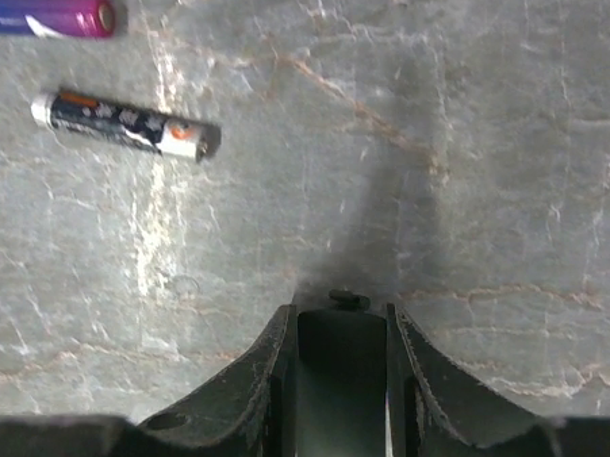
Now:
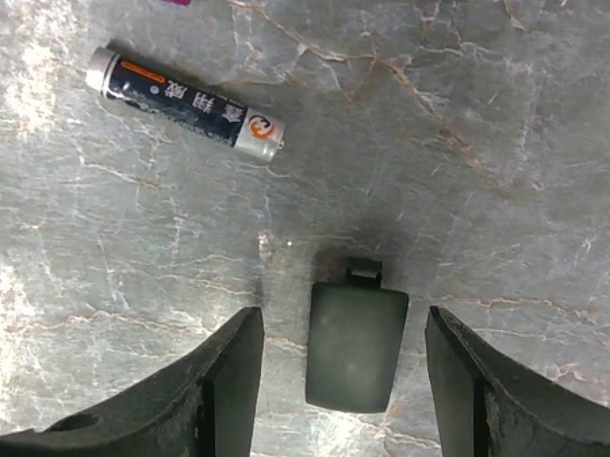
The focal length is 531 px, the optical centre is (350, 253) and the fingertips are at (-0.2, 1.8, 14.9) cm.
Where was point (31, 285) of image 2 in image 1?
[24, 324]
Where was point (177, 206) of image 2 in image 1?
[134, 226]
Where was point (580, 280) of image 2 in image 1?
[564, 256]
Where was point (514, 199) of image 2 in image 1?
[455, 172]
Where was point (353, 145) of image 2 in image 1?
[278, 142]
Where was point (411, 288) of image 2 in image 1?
[377, 288]
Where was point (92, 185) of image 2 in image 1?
[62, 217]
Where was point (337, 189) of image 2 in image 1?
[273, 189]
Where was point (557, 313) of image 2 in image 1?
[551, 299]
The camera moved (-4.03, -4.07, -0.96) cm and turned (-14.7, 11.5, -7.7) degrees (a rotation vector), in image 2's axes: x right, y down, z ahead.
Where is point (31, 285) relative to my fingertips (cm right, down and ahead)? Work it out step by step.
Same point in image 1: (24, 324)
Lens distortion: small
Without the rotation = (24, 324) rotated by (14.7, -11.5, 7.7) degrees = (-149, 127)
Parallax in x = -149 - 31 = -180 px
Pixels from centre = -149 - 350 = -499 px
Depth = (focal length * move right - pixels from centre * move ahead) / parallax = (531 * (-4.03) - (-499) * (-0.96)) / (-180) = (-2139.93 - 479.04) / (-180) = -2618.97 / (-180) = 14.5 cm
Right of the camera = (x - centre x) * depth / focal length = (31 - 350) * 14.5 / 531 = -8.7 cm
Down from the camera = (y - centre y) * depth / focal length = (285 - 253) * 14.5 / 531 = 0.9 cm
Offset = (right, down, depth) - fingertips = (-8.7, 0.9, 14.5) - (-0.2, 1.8, 14.9) = (-8.5, -0.9, -0.4) cm
If I closed now, would that point be between the fingertips? no
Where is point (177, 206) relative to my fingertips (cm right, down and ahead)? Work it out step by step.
Same point in image 1: (134, 226)
Lens distortion: small
Without the rotation = (134, 226) rotated by (14.7, -11.5, 7.7) degrees = (-5, 30)
Parallax in x = -5 - 177 = -182 px
Pixels from centre = -5 - 350 = -355 px
Depth = (focal length * move right - pixels from centre * move ahead) / parallax = (531 * (-4.03) - (-355) * (-0.96)) / (-182) = (-2139.93 - 340.8) / (-182) = -2480.73 / (-182) = 13.6 cm
Right of the camera = (x - centre x) * depth / focal length = (177 - 350) * 13.6 / 531 = -4.4 cm
Down from the camera = (y - centre y) * depth / focal length = (206 - 253) * 13.6 / 531 = -1.2 cm
Offset = (right, down, depth) - fingertips = (-4.4, -1.2, 13.6) - (-0.2, 1.8, 14.9) = (-4.2, -3.0, -1.3) cm
If I closed now, would that point be between the fingertips? no
